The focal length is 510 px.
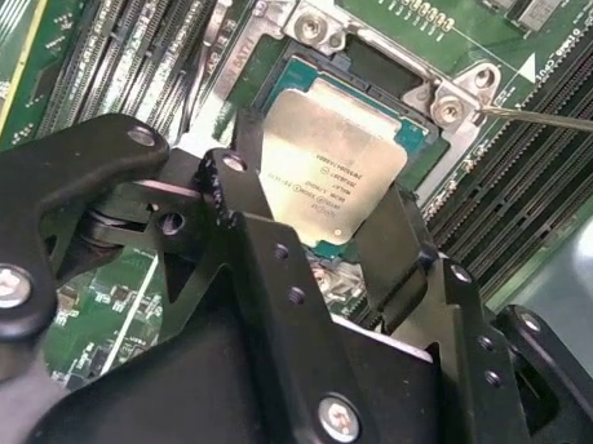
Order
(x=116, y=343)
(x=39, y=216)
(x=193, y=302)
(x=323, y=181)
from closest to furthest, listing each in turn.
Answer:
(x=39, y=216), (x=193, y=302), (x=323, y=181), (x=116, y=343)

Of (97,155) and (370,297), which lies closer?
(97,155)

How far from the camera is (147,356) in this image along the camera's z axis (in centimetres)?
6.7

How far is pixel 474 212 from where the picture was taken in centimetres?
17.0

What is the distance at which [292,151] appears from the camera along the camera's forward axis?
14.7cm

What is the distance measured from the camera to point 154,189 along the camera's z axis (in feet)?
0.330

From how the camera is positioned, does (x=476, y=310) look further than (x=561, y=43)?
No

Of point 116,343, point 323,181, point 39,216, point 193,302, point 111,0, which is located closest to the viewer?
point 39,216

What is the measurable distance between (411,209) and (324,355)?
0.080 m

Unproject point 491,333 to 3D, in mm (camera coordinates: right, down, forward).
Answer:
(38, 22, 101)

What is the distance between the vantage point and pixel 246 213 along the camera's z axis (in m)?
0.091

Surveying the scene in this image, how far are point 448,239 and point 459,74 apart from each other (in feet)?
0.188

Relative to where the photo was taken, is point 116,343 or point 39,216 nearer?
point 39,216

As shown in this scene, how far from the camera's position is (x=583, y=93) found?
150 millimetres

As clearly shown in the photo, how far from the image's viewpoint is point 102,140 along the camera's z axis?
9.7 centimetres

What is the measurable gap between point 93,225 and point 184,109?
0.199ft

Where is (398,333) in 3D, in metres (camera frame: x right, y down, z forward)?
(0.023, 0.026, 0.119)

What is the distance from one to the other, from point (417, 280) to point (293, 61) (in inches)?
2.61

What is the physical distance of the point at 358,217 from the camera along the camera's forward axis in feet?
0.521

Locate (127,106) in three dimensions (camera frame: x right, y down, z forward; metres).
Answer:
(-0.049, -0.034, 0.147)

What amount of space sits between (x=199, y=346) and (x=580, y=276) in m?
0.148

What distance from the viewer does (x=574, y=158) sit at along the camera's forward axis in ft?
0.527

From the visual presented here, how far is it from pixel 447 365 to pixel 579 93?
0.105m
